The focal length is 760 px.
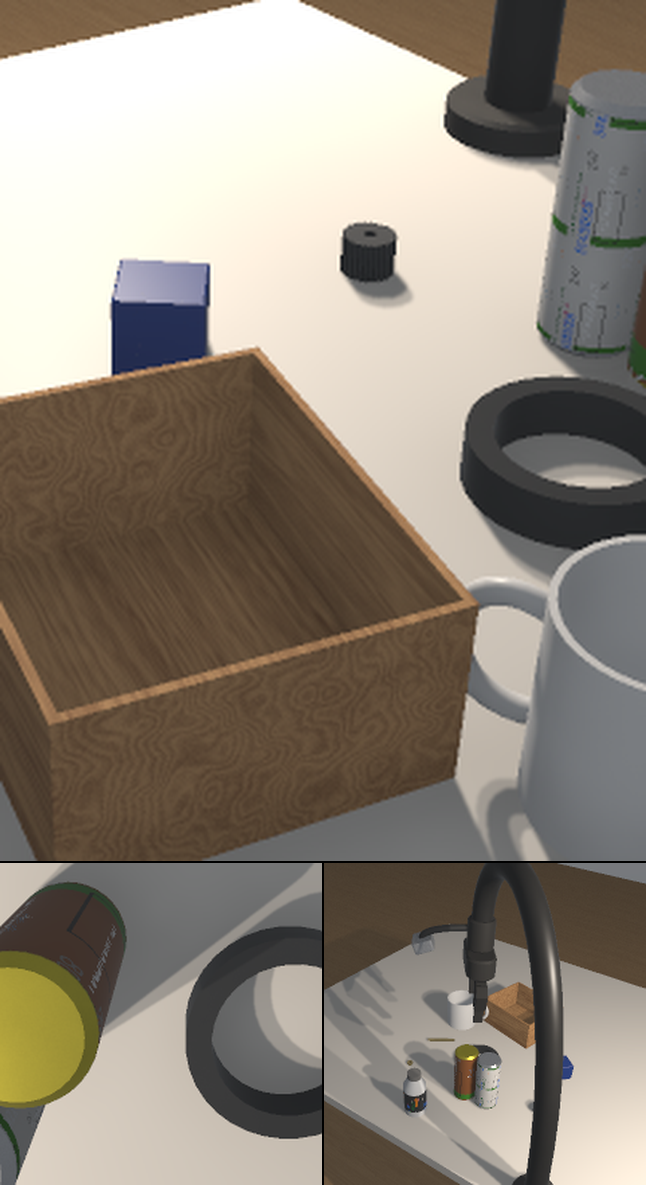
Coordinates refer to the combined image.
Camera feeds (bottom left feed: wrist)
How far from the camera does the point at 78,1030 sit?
23.8cm

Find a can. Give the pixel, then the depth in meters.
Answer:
(33, 999), 0.235 meters

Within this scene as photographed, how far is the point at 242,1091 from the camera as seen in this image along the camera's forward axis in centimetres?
37.8

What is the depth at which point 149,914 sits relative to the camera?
36.1cm

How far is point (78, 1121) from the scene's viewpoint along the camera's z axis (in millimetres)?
400
